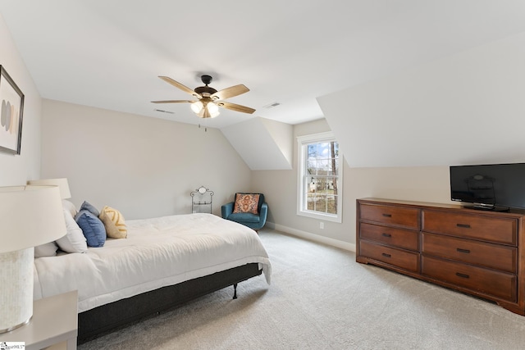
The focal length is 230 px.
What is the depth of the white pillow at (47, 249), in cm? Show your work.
Endpoints: (34, 253), (58, 248)
Real span ≈ 18.3 cm
Span in pixels = √((58 - 34)² + (253 - 248)²) = 25 px
Distance = focal length × real span / span in pixels = 230 × 18.3 / 25 = 168.4 cm
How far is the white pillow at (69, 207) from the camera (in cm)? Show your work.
Endpoints: (62, 199), (76, 214)
Real span ≈ 21.4 cm
Span in pixels = √((76 - 62)² + (214 - 199)²) = 21 px
Distance = focal length × real span / span in pixels = 230 × 21.4 / 21 = 234.4 cm
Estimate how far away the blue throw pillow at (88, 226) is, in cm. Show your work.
Endpoints: (83, 209), (101, 247)
Real span ≈ 37.3 cm
Span in pixels = √((101 - 83)² + (247 - 209)²) = 42 px
Distance = focal length × real span / span in pixels = 230 × 37.3 / 42 = 204.3 cm
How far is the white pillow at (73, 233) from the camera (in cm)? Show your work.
Endpoints: (63, 209), (87, 249)
Real span ≈ 36.8 cm
Span in pixels = √((87 - 63)² + (249 - 209)²) = 47 px
Distance = focal length × real span / span in pixels = 230 × 36.8 / 47 = 180.1 cm
